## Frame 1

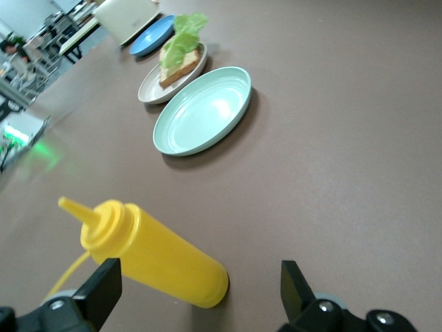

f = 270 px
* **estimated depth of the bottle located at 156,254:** 194 millimeters.
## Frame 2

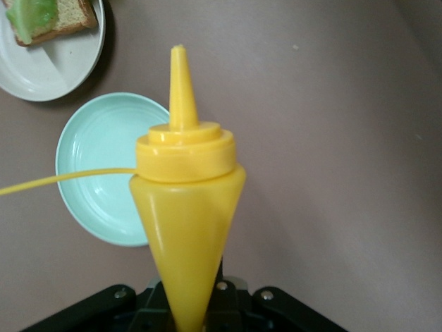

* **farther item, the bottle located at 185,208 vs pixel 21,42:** Pixel 21,42.
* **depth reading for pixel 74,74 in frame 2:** 370 millimeters.
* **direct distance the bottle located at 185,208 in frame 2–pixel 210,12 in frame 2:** 329 millimeters.
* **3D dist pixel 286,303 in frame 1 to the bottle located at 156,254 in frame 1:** 98 millimeters.
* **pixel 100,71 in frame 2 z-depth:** 371 millimeters.
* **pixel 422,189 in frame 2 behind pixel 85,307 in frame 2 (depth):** 214 millimeters.
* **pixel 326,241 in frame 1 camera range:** 250 millimeters.
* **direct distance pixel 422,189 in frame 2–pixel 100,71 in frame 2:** 434 millimeters.
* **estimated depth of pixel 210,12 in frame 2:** 340 millimeters.
